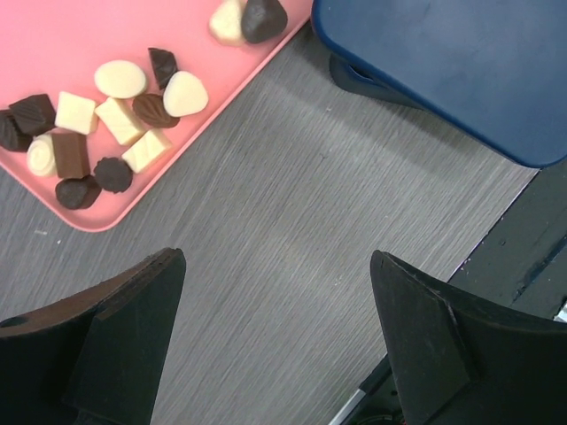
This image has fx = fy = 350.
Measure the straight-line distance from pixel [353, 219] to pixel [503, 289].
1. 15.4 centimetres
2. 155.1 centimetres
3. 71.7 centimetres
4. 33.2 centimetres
1.

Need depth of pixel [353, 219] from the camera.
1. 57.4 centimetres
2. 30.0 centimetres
2.

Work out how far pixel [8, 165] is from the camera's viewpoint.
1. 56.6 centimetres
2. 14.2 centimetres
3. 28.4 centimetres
3.

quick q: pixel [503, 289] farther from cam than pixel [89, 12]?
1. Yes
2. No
1.

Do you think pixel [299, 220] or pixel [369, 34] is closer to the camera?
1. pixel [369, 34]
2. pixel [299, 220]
1.

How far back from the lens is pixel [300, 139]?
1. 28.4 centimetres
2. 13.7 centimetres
1.

